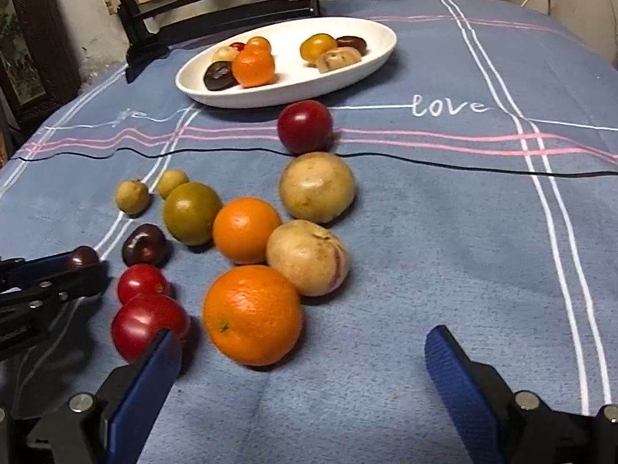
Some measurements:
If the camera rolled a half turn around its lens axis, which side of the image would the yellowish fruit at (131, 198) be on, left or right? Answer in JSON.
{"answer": "right"}
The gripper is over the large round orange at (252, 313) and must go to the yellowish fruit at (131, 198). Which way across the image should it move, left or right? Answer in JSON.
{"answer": "left"}
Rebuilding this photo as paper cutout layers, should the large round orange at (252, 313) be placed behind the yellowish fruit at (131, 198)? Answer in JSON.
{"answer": "no"}
